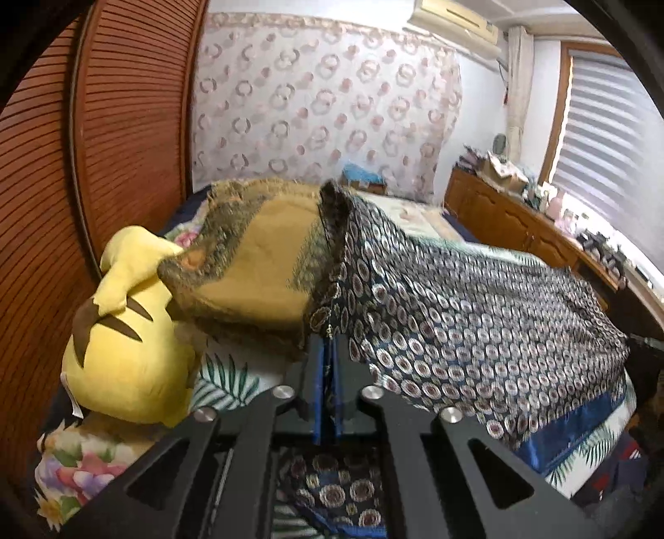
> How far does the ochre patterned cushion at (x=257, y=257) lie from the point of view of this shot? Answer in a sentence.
The distance from the camera to the ochre patterned cushion at (x=257, y=257) is 21.4 centimeters.
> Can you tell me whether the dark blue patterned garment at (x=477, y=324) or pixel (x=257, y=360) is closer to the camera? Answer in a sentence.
Of the dark blue patterned garment at (x=477, y=324) and pixel (x=257, y=360), the one in front from the camera's view is pixel (x=257, y=360).
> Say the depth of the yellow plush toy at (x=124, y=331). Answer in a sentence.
From the lens, the yellow plush toy at (x=124, y=331) is about 27.3 centimeters away.
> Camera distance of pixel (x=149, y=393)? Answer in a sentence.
The picture puts pixel (x=149, y=393) at a depth of 26.0 centimeters.
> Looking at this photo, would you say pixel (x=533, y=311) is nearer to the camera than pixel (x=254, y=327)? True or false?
False.
